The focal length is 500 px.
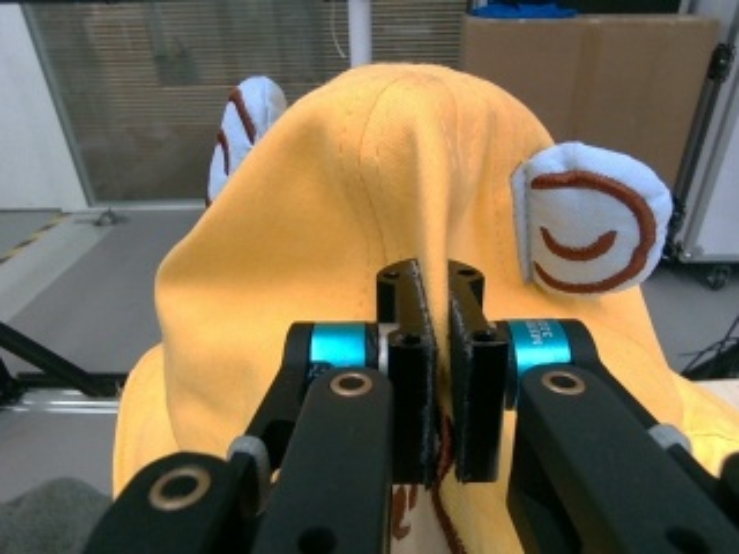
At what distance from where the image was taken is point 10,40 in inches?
82.86

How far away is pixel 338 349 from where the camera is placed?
0.288 feet

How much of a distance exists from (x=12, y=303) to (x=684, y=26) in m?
2.440

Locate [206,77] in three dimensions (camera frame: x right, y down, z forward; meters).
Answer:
(-0.708, -0.869, 2.179)

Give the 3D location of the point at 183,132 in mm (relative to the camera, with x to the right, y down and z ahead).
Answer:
(-853, -663, 2303)

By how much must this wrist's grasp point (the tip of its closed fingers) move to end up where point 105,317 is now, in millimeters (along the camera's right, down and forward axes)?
(-933, 135, 1641)

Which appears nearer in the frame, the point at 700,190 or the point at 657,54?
the point at 657,54

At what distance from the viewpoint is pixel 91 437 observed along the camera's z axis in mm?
1292

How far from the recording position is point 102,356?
1.567m

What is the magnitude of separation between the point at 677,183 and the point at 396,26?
1.226 meters

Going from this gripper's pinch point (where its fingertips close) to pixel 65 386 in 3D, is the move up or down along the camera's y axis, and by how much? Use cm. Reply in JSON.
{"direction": "down", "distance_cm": 29.7}

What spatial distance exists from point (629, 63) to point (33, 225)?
266.3cm

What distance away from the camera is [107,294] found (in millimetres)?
1886

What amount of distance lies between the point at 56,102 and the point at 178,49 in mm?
638

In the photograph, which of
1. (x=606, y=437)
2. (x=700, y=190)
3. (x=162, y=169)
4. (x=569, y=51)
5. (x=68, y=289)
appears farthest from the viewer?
(x=162, y=169)

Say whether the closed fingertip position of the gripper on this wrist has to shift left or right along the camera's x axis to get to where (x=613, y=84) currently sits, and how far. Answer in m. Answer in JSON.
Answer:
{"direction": "right", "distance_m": 0.745}

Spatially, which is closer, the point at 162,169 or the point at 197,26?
the point at 197,26

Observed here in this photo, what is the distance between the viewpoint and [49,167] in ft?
7.863

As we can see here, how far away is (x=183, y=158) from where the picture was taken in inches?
93.25

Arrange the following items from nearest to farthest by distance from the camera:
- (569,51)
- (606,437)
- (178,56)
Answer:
(606,437) → (569,51) → (178,56)

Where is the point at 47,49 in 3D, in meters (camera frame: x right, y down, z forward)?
(-1.374, -0.971, 2.134)

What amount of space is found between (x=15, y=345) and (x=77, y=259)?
3.452ft

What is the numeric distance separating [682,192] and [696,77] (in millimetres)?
416

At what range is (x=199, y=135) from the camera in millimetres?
2309

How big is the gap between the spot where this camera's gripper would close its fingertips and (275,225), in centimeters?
6.9

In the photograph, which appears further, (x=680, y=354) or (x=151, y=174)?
(x=151, y=174)

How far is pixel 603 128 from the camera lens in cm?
161.0
